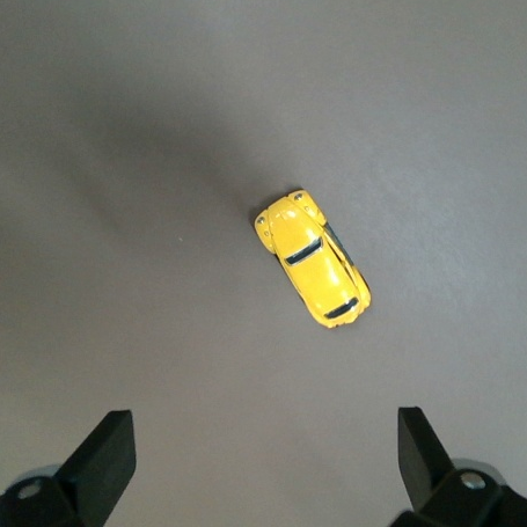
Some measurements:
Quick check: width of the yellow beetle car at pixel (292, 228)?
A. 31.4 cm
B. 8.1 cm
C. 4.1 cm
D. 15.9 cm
C
